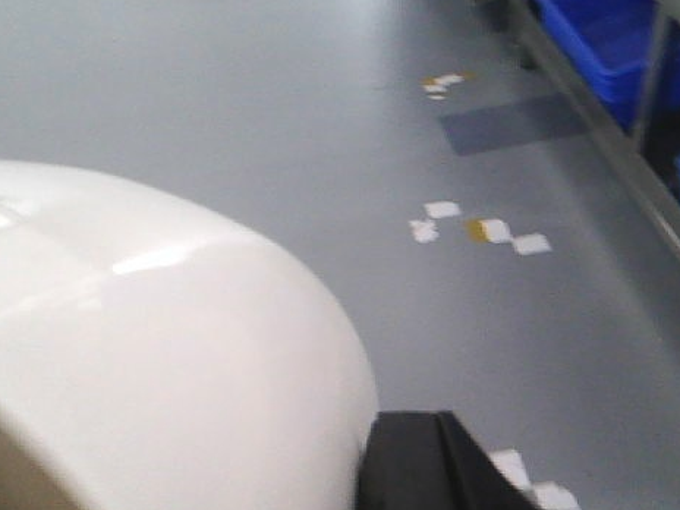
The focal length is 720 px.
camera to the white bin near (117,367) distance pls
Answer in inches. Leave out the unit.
3.5

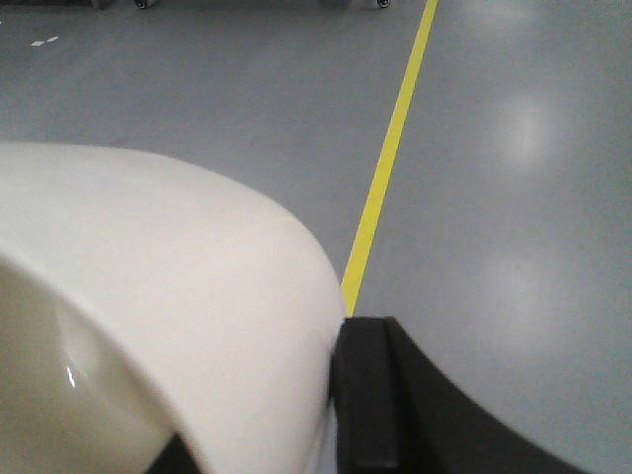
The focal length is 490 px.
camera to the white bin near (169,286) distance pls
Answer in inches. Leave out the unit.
3.3

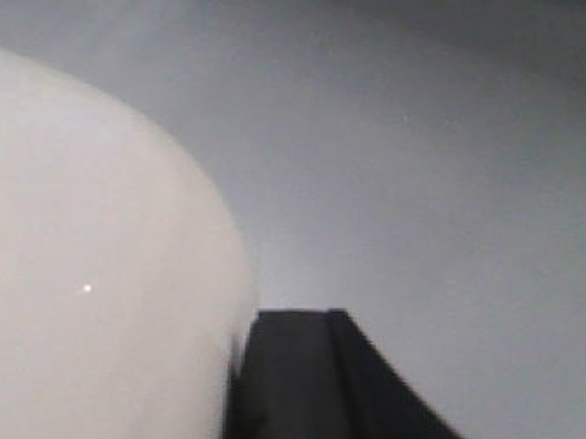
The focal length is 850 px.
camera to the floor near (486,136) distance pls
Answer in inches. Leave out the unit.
58.5

